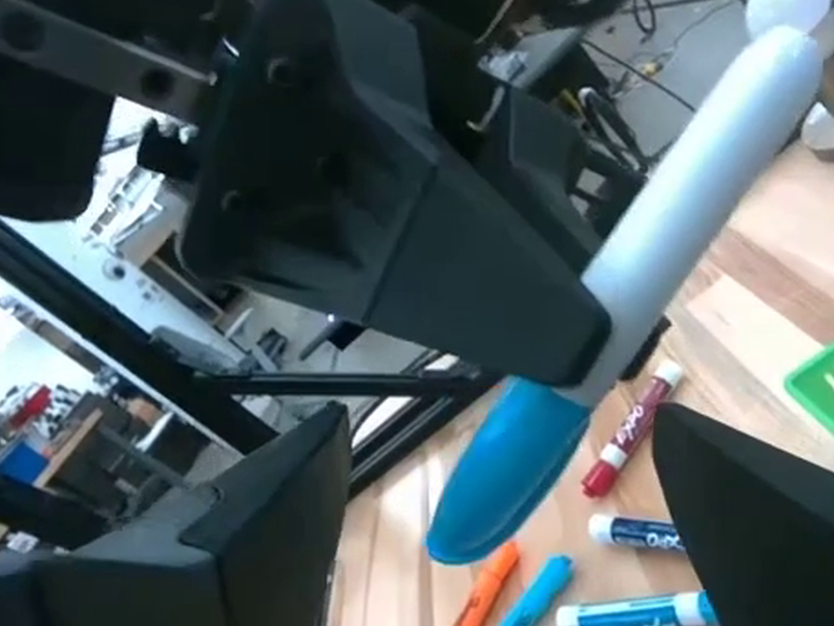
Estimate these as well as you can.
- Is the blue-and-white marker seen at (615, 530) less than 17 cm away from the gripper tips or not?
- No
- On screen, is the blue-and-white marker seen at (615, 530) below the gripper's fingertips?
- Yes
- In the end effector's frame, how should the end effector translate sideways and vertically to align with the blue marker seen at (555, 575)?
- Right 6.4 cm, down 24.5 cm
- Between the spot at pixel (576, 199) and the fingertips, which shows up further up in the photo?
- The spot at pixel (576, 199)
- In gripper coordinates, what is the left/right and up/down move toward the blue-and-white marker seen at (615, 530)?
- Right 10.0 cm, down 20.5 cm
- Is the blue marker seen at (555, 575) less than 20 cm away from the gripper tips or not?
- No
